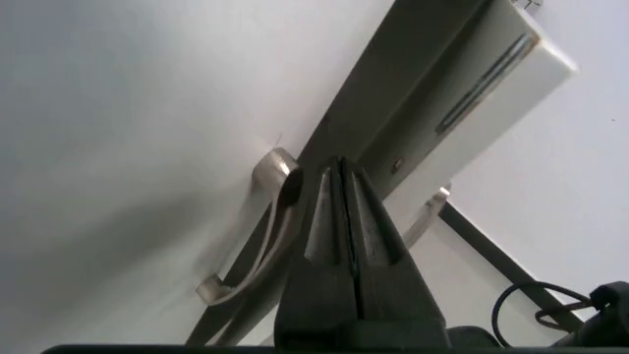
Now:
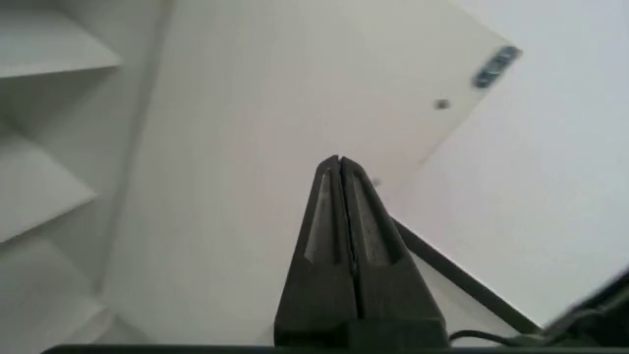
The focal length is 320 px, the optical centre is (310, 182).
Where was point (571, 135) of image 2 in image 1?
out of view
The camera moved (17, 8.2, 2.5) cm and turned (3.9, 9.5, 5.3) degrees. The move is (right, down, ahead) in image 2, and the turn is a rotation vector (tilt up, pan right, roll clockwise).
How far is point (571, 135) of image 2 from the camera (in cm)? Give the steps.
Match in image 1: out of view, so can't triangulate
Depth ≈ 46.2 cm
